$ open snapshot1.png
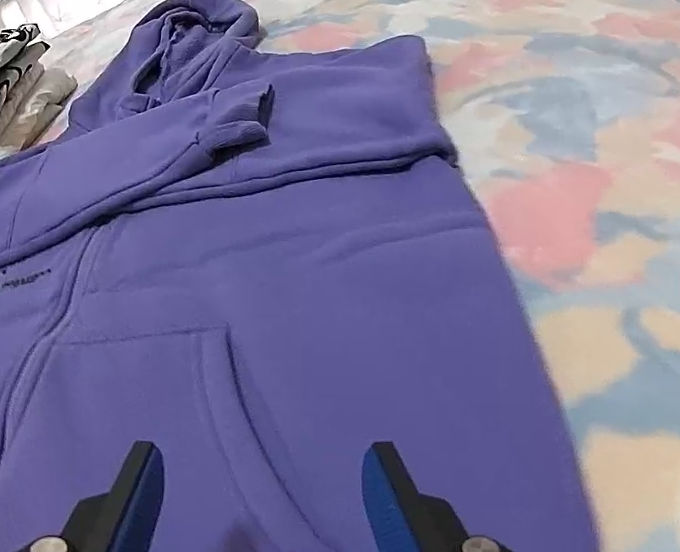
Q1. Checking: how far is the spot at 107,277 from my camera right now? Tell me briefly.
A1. The depth is 29.3 cm.

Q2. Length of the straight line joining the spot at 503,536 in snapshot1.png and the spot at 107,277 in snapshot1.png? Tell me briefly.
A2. About 26.8 cm apart.

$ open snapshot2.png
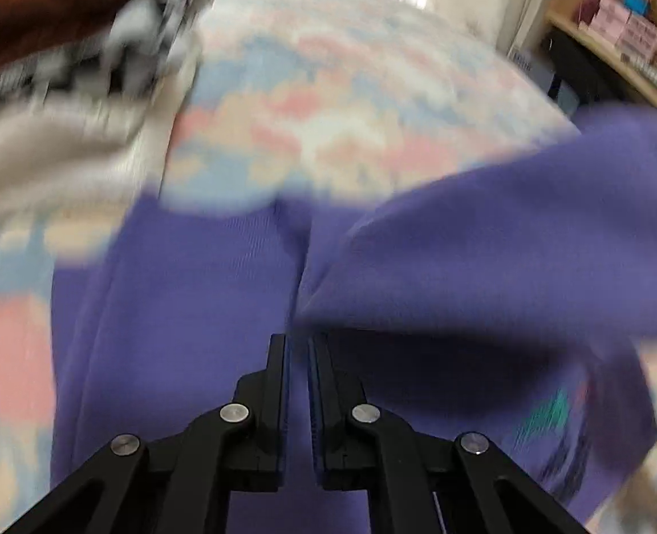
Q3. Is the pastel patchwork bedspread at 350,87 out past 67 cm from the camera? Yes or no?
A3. No

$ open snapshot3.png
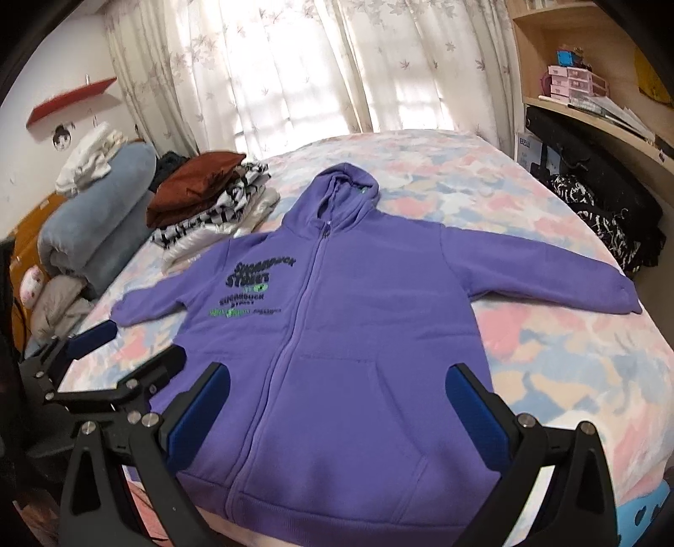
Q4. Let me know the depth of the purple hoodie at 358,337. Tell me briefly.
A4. Around 33.3 cm.

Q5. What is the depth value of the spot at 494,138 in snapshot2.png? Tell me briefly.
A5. 47.0 cm.

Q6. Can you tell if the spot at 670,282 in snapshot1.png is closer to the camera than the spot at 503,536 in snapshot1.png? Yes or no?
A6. No

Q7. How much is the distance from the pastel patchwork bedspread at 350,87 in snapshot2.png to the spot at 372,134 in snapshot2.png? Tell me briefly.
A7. Roughly 10.7 cm.

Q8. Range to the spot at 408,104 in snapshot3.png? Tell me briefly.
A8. The depth is 110.5 cm.

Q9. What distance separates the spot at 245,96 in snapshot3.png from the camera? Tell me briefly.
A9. I'd estimate 111.0 cm.

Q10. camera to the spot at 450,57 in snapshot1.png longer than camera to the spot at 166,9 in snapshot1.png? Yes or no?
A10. No

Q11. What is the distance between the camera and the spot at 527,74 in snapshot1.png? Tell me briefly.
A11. Roughly 37.1 cm from the viewpoint.

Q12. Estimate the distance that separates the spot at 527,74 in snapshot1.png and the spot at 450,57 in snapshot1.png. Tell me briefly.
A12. It comes to 7.9 cm.

